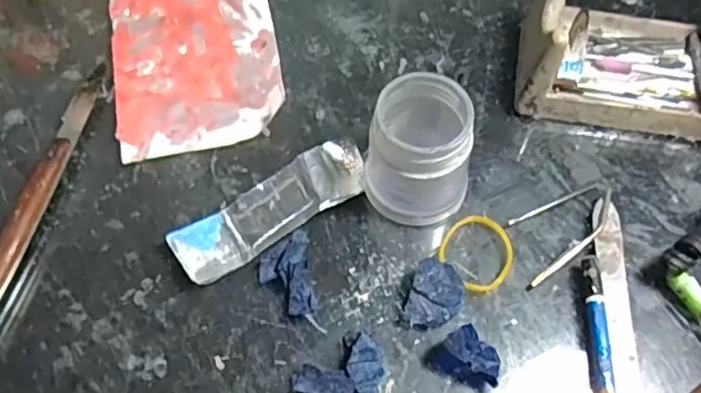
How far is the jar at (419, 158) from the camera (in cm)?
25.9
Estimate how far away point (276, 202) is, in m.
0.262
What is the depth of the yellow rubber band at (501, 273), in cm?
26.6
